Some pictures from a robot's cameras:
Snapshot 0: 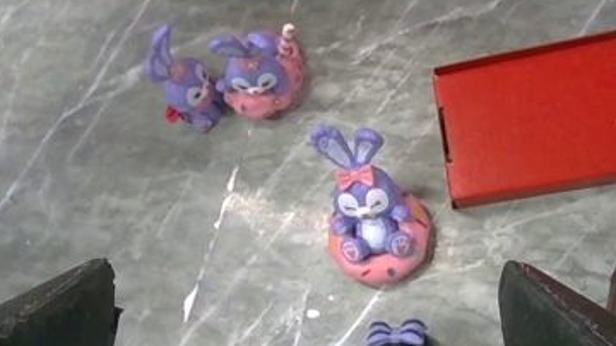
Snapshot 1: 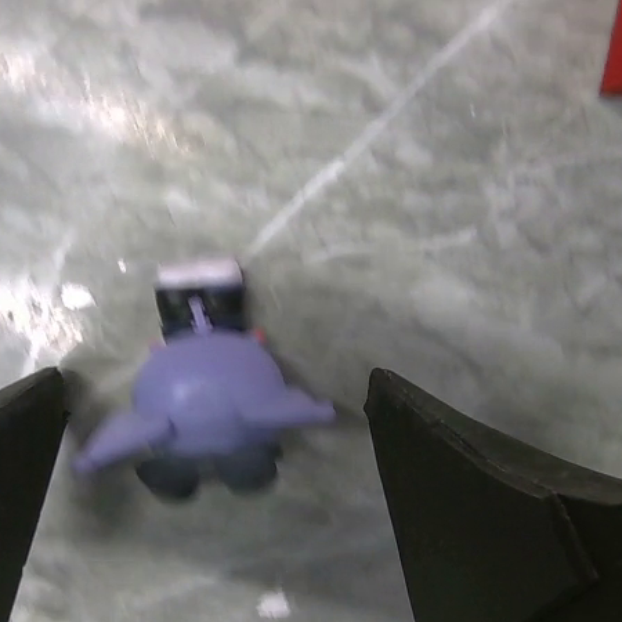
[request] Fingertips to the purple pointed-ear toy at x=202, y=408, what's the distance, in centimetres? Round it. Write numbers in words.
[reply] Three centimetres
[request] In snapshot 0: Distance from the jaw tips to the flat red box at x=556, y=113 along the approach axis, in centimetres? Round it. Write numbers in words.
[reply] Twenty centimetres
